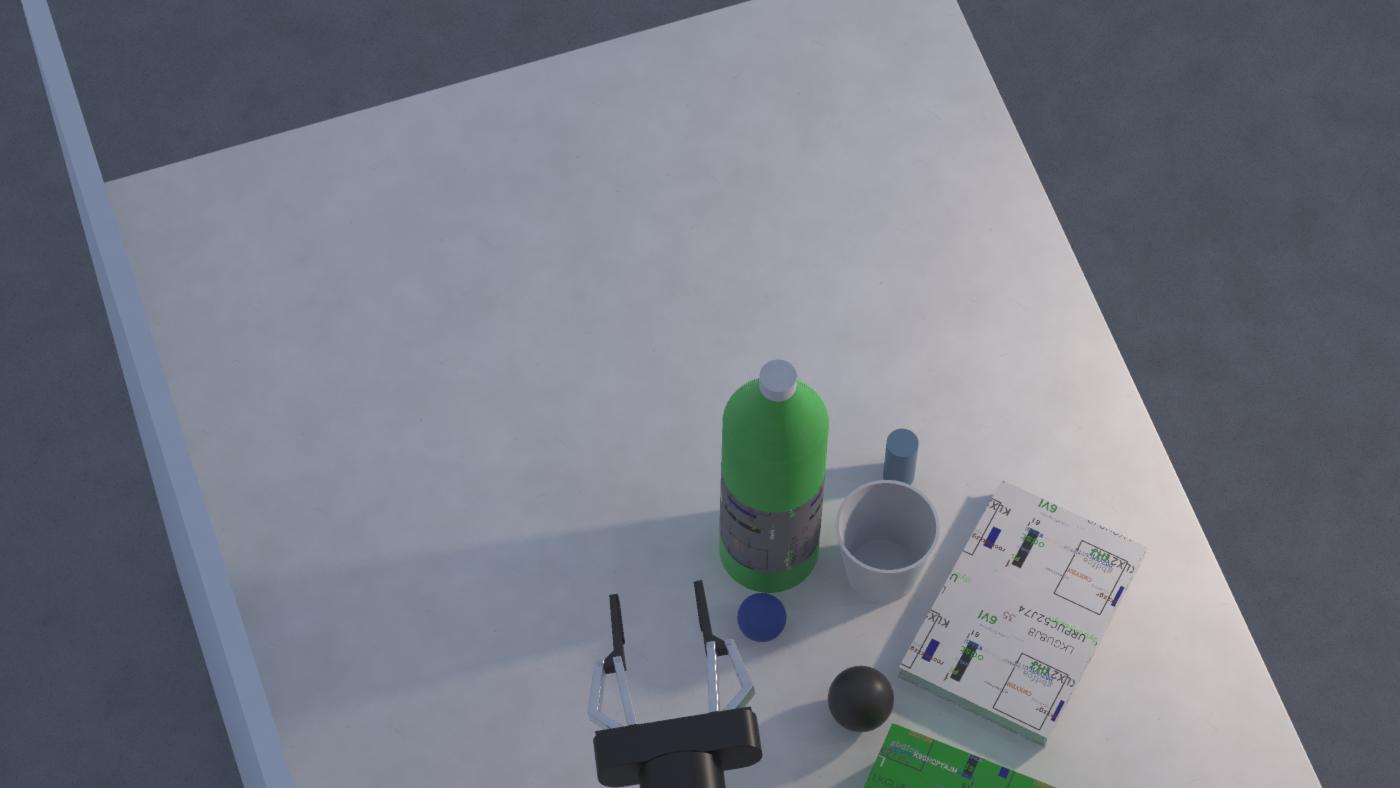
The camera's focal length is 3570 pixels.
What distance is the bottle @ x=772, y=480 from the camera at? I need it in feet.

10

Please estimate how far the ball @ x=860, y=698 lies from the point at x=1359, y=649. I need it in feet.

4

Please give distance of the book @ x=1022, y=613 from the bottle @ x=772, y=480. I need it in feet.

1

